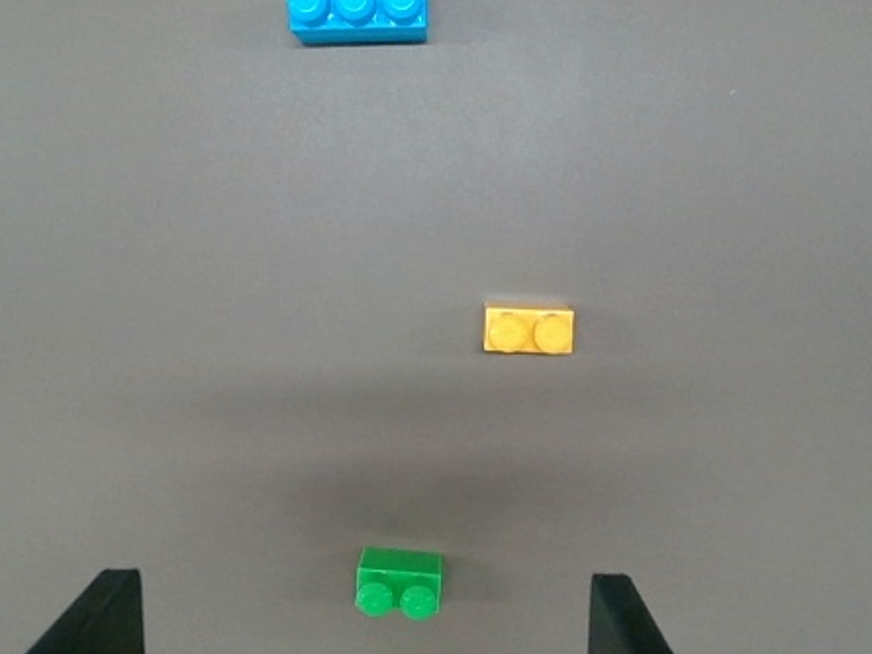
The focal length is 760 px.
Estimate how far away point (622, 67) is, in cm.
55.1
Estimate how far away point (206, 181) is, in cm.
57.0
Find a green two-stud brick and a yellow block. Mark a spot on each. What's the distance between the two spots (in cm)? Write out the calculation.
Green two-stud brick: at (400, 582), depth ≈ 56.1 cm
Yellow block: at (528, 329), depth ≈ 53.5 cm
Gap across the image ≈ 20.8 cm
Depth gap = 56.1 - 53.5 = 2.6 cm
Total distance = √(gap across the image² + depth gap²) = √(20.8² + 2.6²) = 21.0 cm
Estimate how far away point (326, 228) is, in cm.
57.2
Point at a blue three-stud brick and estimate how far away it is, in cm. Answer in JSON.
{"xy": [355, 8], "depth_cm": 51.0}
